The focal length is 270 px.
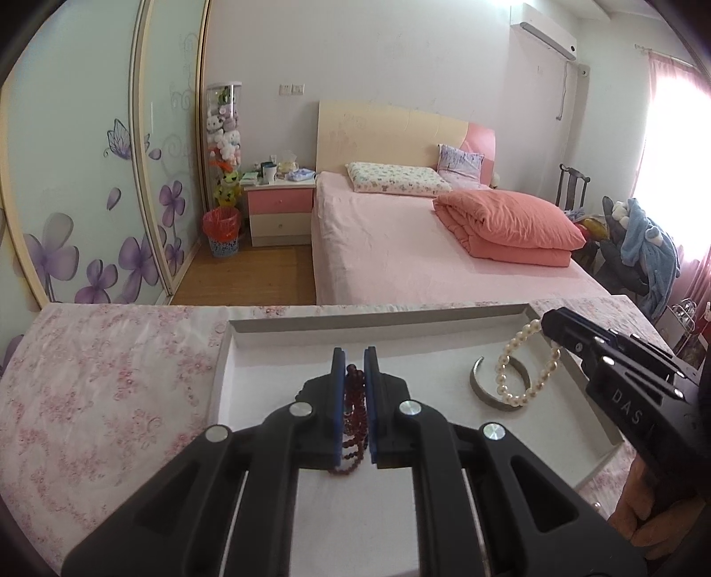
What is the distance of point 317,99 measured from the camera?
5.150 feet

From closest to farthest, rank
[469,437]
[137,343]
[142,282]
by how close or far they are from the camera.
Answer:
[469,437]
[137,343]
[142,282]

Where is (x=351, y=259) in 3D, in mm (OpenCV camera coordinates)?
(-12, -105, 958)

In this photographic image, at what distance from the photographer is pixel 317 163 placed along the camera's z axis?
178.6cm

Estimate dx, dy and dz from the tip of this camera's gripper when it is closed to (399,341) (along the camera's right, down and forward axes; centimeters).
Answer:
(4.3, 1.5, 12.2)

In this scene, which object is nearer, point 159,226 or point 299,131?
point 159,226

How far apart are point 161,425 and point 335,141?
1942 mm

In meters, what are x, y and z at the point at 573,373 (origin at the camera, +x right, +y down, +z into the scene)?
(0.223, 0.085, 0.201)

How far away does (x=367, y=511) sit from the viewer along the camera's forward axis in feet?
0.432

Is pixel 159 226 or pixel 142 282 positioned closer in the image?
pixel 142 282

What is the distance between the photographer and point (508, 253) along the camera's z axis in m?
1.034

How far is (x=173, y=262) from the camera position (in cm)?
135.6

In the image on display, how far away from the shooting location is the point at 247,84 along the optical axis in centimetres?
139.8

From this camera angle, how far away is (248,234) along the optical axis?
1851 millimetres

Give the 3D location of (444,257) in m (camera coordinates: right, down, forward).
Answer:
(0.358, -0.130, 1.046)

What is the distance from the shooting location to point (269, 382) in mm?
207

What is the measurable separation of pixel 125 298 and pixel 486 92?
9.170 ft

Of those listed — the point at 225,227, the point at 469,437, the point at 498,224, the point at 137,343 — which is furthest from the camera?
the point at 225,227

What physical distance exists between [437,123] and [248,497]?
2.239 m

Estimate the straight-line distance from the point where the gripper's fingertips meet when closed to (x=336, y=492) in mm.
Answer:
99

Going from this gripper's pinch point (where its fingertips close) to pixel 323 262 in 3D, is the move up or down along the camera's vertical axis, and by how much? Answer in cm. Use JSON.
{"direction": "up", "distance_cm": 14.8}

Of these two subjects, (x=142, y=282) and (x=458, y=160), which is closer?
(x=142, y=282)

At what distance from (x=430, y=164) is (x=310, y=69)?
116.2 cm

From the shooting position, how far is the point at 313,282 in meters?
1.545

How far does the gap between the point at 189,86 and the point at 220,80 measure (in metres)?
0.255

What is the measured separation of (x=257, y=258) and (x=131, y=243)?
2.810 feet

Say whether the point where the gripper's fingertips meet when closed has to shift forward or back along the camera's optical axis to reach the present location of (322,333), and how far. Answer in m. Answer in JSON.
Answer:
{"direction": "forward", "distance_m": 0.107}
